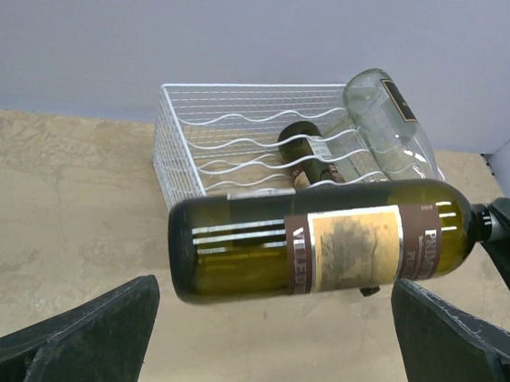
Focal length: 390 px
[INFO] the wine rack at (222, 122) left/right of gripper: Left
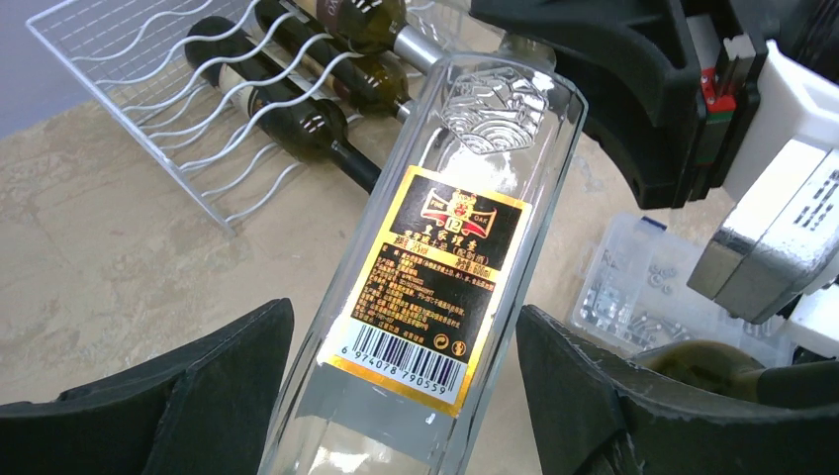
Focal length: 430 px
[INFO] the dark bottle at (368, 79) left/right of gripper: Left
